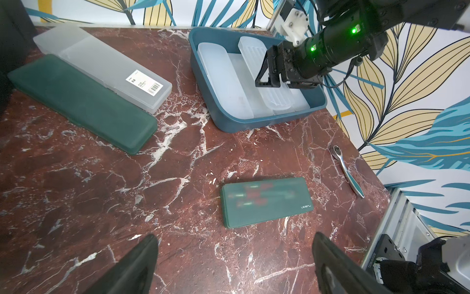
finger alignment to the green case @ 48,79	left 285 mm; up 60 mm
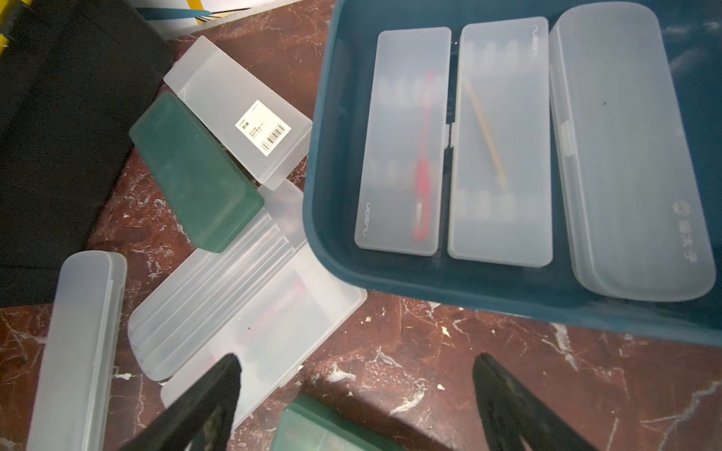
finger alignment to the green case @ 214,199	left 130 mm; up 1 mm
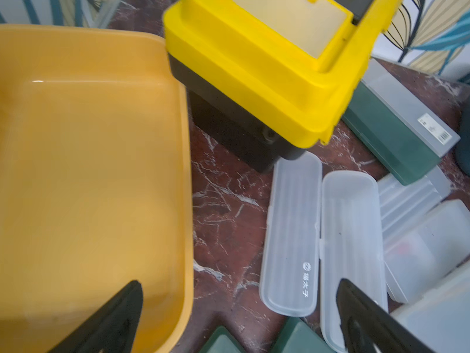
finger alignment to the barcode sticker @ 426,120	right 336 mm; up 10 mm
